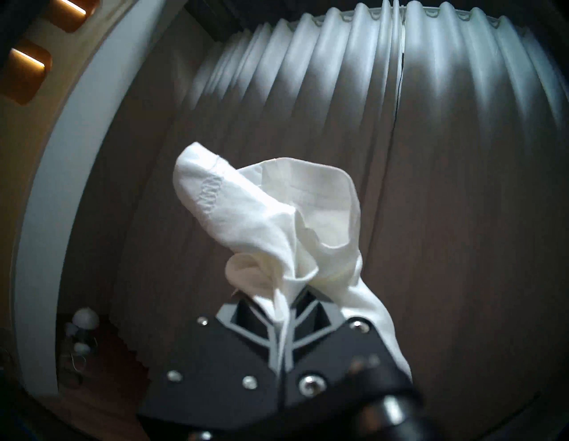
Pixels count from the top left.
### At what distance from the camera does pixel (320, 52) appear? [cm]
Approx. 128.1 centimeters

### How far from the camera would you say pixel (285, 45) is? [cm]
Approx. 152.7 centimeters

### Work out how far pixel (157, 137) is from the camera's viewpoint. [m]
Approx. 1.810 meters

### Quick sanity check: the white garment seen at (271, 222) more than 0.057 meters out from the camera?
Yes

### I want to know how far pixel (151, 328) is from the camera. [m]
Approx. 1.290 meters

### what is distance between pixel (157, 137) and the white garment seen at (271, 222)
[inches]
Approx. 85.1 inches

